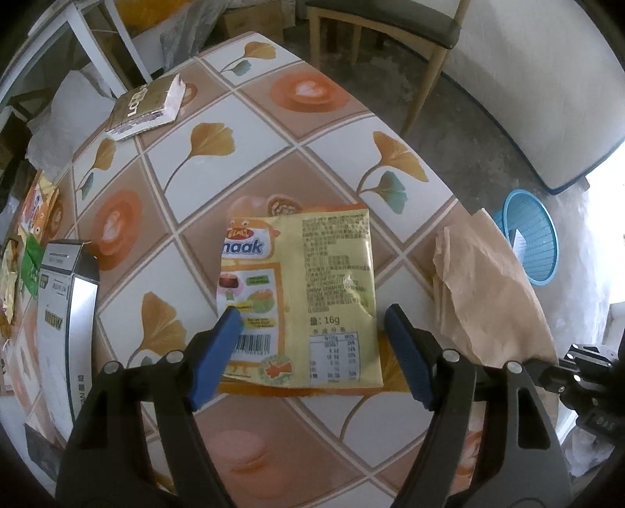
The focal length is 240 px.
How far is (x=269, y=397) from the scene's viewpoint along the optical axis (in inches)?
4.28

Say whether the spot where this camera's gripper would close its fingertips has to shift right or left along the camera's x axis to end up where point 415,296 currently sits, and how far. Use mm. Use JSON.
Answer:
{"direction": "right", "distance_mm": 56}

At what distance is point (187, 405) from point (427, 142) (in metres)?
0.888

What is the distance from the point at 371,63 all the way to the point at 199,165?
1103mm

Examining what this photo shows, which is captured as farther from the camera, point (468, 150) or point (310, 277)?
point (468, 150)

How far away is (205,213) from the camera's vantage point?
0.138m

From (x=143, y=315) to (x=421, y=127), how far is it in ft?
3.030

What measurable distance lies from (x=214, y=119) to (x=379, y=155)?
0.132 metres

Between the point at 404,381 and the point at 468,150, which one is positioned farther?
the point at 468,150

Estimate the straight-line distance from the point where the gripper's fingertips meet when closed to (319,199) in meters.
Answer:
0.064

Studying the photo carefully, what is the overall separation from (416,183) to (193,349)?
6.17 inches

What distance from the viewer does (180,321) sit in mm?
120

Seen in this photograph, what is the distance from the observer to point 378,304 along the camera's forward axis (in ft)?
0.398

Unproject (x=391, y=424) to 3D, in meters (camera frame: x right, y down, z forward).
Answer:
(0.043, 0.098, 0.102)

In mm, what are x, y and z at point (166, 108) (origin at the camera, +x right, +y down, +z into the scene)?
(-123, -117, 148)

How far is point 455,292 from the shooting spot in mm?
110

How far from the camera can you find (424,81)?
18.31 inches

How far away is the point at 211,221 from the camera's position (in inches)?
5.38

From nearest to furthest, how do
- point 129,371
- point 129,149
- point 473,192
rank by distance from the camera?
point 129,371, point 129,149, point 473,192

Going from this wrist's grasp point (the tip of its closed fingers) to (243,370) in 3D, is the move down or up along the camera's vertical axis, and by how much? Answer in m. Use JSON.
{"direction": "down", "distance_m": 0.023}

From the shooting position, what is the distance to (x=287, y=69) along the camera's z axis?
0.592 feet

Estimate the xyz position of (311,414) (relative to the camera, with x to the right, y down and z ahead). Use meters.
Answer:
(-0.001, 0.088, 0.106)

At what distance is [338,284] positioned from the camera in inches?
4.37

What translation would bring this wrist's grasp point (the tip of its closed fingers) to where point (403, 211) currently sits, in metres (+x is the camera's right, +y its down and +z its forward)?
(0.054, -0.057, 0.006)

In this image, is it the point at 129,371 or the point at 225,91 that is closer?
the point at 129,371

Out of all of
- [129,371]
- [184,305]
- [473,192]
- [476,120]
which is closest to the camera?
[129,371]

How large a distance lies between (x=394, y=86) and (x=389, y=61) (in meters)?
0.235
